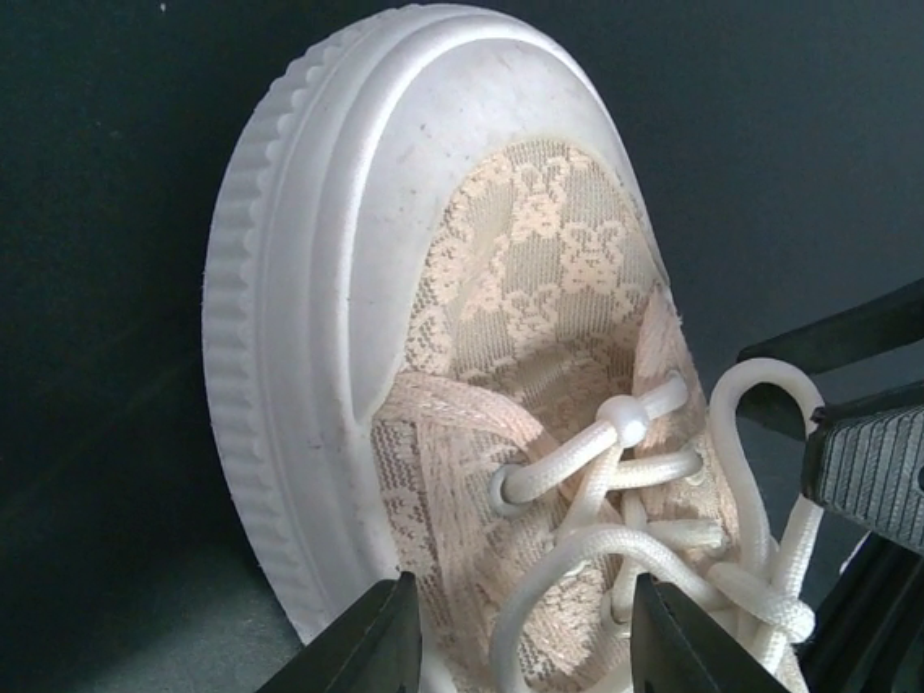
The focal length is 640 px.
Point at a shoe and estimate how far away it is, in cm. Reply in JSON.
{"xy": [457, 398], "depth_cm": 10.3}
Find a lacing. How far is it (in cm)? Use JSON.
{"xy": [749, 593], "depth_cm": 11.2}
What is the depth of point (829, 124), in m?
0.293
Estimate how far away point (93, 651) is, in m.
0.111
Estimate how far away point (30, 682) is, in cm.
10.5
